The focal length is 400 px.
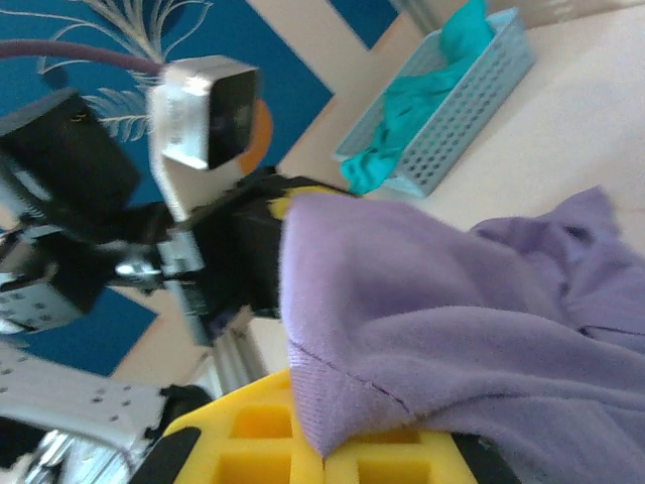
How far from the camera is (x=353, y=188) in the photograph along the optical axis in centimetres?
59.7

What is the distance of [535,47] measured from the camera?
606 mm

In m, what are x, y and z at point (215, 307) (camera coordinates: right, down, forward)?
(-0.050, 0.031, 0.188)

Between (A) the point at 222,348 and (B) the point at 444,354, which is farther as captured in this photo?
(A) the point at 222,348

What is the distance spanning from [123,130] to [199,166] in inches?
21.73

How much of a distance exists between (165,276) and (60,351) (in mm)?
626

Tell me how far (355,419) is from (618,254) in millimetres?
356

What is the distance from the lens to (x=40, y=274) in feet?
0.774

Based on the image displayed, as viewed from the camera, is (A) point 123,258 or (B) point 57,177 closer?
(B) point 57,177

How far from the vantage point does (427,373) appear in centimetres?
6.8

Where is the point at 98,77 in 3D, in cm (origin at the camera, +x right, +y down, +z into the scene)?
(-34.3, -25.4, 60.4)

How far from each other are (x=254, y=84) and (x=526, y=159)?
414mm

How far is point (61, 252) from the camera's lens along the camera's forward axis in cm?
23.8

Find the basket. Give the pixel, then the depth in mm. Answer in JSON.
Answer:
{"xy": [474, 110], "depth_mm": 566}

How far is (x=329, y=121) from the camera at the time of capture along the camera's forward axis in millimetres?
768

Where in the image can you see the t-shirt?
(455, 304)

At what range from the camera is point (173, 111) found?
0.550 feet

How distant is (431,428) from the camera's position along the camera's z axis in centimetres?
6.4

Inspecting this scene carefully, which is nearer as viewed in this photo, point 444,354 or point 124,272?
point 444,354
